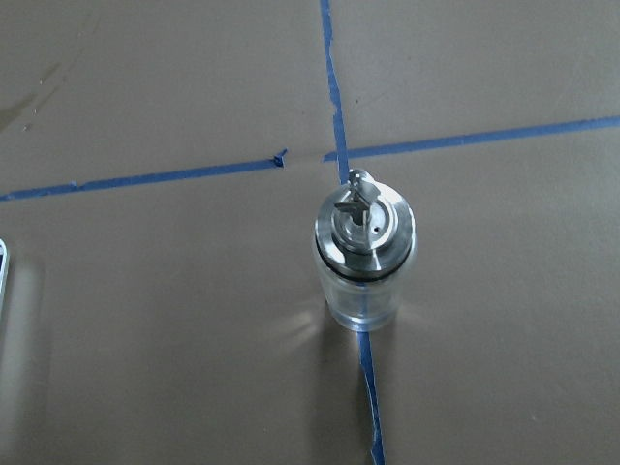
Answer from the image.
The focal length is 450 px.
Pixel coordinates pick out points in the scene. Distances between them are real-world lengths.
The direct distance between the spot at pixel x=244, y=383 and the spot at pixel x=307, y=139 works out to 23.3 cm.
The spot at pixel x=57, y=262 and the spot at pixel x=335, y=129 sit about 29.3 cm from each other.
The range from the camera to the spot at pixel x=57, y=262 is 41.9 cm.
From where the picture was taken, the spot at pixel x=375, y=110 is about 44.4 cm away.
The straight-line distance between the spot at pixel x=362, y=111 and the spot at pixel x=375, y=110 is 1.2 cm.
Checking the spot at pixel x=362, y=111 against the spot at pixel x=244, y=383, the one with less depth is the spot at pixel x=244, y=383.
Judging by eye, the spot at pixel x=342, y=414 is 35.6 cm from the camera.
From where the picture was taken, the spot at pixel x=307, y=139 is about 44.0 cm away.
